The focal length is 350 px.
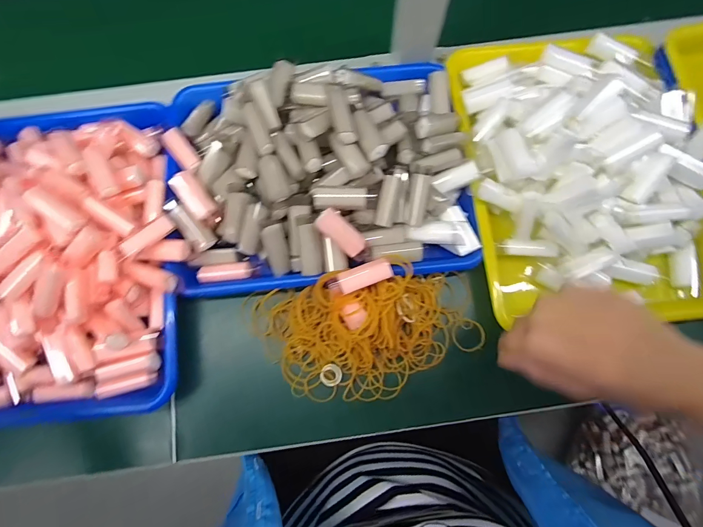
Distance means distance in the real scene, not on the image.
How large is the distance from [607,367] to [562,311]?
0.142 feet

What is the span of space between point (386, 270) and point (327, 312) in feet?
0.239

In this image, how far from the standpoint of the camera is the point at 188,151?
0.372m

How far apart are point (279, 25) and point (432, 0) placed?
902mm

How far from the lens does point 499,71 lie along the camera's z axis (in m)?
0.406

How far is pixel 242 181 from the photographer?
0.363 metres

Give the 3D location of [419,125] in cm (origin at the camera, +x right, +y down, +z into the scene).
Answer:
(6.8, -14.0, 35.6)

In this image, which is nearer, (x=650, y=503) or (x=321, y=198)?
(x=321, y=198)

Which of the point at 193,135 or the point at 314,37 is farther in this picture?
the point at 314,37

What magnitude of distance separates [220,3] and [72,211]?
3.216ft

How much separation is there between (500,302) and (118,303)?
1.216 feet

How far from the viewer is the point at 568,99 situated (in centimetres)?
33.9

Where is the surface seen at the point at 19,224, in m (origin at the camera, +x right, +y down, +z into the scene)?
(-0.307, -0.036, 0.326)

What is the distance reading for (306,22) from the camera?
1.068m

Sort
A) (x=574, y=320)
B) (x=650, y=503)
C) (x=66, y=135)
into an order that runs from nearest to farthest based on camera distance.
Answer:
(x=574, y=320), (x=66, y=135), (x=650, y=503)

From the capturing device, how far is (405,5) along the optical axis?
1.195ft

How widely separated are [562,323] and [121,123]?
460mm

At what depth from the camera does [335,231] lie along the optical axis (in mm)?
334

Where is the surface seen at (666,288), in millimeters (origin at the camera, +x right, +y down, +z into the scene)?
(335, 27, 375)

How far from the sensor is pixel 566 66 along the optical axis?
379 millimetres

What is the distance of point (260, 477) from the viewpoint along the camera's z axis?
0.383 meters

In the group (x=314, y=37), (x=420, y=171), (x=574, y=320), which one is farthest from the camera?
(x=314, y=37)

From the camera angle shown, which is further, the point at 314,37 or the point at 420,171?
the point at 314,37
